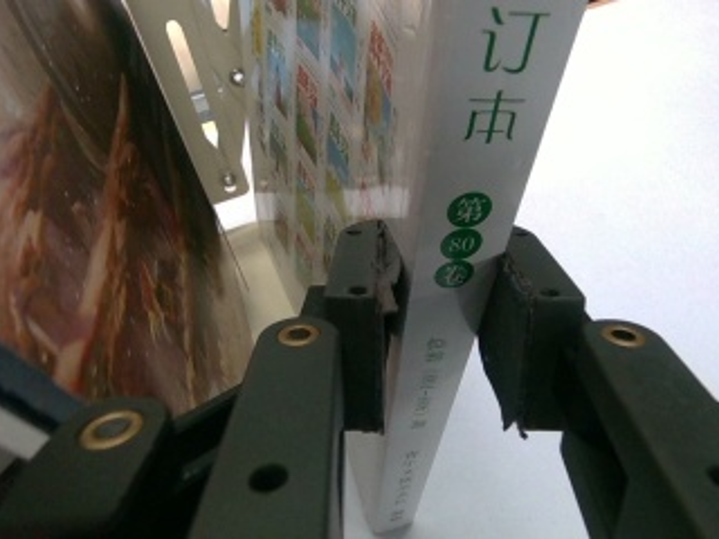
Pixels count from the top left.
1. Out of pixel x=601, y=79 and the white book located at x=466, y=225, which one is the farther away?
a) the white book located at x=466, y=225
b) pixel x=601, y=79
b)
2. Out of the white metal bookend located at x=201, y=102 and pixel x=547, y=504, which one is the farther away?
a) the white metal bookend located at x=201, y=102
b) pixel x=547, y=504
a)
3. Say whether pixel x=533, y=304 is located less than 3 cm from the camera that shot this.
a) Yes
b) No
b)
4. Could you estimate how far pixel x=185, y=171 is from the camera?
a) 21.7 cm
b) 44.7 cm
a)
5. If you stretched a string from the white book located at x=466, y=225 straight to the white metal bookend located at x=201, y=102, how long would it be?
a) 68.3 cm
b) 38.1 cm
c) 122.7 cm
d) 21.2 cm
d)
